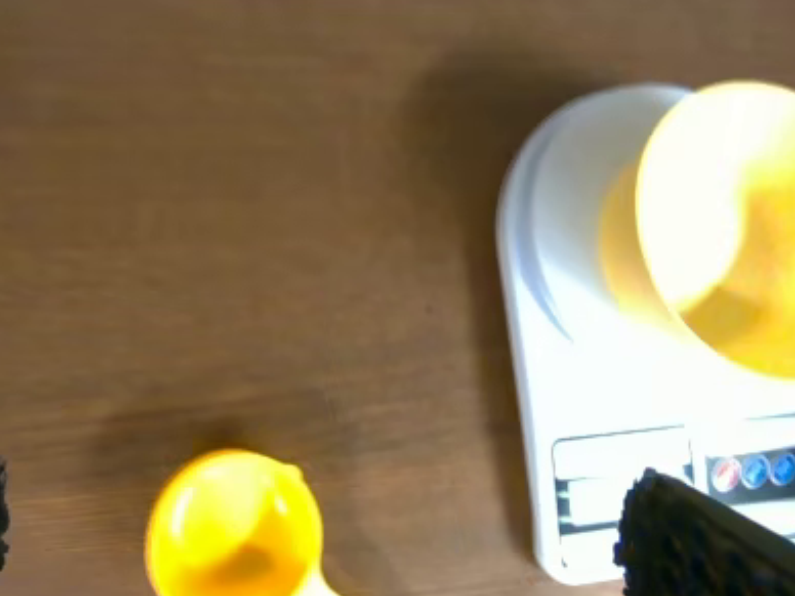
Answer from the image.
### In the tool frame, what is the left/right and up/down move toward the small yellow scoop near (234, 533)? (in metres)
Left: 0.037 metres; down: 0.148 metres.

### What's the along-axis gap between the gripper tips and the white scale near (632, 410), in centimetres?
Around 16.5 centimetres.

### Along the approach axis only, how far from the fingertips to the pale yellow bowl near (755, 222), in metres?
Around 0.209 metres.

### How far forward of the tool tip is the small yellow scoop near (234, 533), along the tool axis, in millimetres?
Around 127 millimetres.

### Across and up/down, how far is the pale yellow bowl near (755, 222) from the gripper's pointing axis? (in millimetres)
Right: 196 millimetres; down: 42 millimetres.

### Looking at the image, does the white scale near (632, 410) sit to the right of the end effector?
Yep.

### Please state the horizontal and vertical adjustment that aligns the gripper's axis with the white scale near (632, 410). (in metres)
Right: 0.136 metres; down: 0.114 metres.

